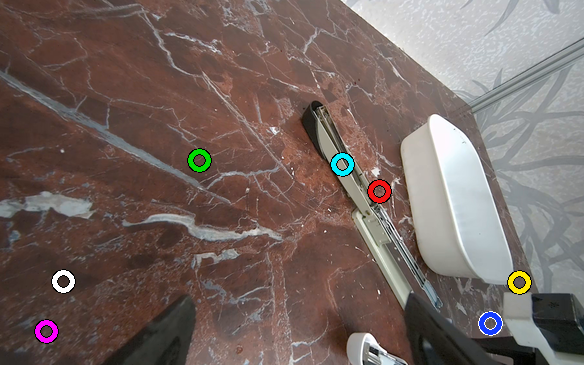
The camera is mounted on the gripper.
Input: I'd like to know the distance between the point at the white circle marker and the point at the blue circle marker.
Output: Estimated: 21.8 inches.
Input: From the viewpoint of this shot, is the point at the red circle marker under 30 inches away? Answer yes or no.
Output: yes
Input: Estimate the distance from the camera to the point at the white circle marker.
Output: About 5.4 inches.
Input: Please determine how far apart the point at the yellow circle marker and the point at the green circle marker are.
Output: approx 27.7 inches
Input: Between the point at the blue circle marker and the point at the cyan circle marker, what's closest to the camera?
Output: The point at the cyan circle marker is nearer.
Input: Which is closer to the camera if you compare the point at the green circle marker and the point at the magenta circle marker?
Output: The point at the magenta circle marker, I think.
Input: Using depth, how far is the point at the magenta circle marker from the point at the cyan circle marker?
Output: My estimate is 10.2 inches.
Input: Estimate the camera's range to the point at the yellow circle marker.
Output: Its depth is about 19.0 inches.
